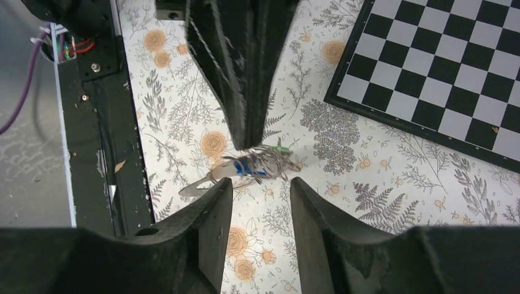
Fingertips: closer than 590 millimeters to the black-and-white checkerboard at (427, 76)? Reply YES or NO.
YES
